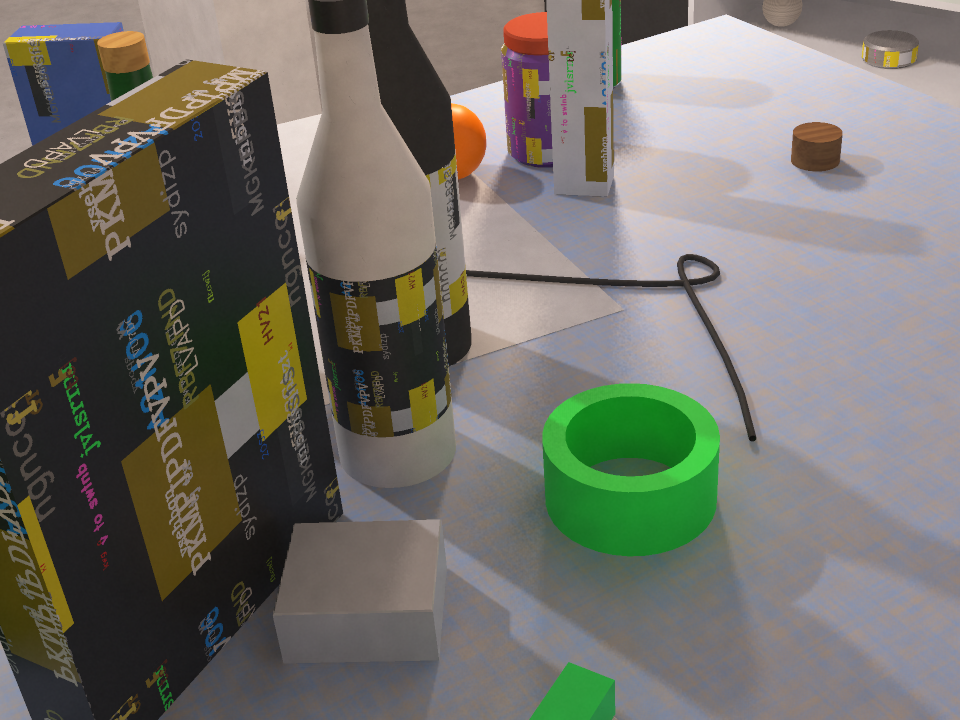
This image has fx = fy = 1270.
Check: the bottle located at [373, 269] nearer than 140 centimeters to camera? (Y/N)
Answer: Y
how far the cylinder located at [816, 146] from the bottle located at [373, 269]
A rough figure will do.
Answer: 54 centimeters
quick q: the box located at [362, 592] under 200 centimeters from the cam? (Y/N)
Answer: Y
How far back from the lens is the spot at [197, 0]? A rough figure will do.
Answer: 246 centimeters
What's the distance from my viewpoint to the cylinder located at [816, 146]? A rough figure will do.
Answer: 109 centimeters
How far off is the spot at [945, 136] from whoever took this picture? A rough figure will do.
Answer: 115 centimeters
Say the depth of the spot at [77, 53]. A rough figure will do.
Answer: 102 centimeters
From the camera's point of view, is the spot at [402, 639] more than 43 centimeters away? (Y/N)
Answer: Y
